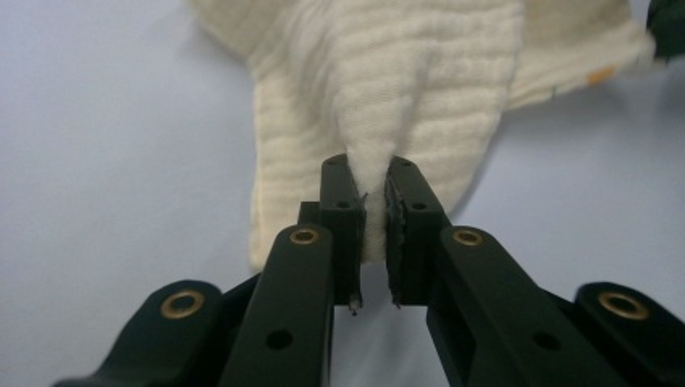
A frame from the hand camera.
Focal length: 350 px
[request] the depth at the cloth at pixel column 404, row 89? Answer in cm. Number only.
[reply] 10.4
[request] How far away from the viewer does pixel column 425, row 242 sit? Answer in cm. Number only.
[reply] 7.9
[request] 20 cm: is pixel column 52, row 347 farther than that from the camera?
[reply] no
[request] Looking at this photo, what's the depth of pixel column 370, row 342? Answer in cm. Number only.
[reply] 10.8
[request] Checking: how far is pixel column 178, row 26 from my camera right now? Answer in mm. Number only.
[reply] 165
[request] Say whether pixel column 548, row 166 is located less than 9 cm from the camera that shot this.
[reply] no
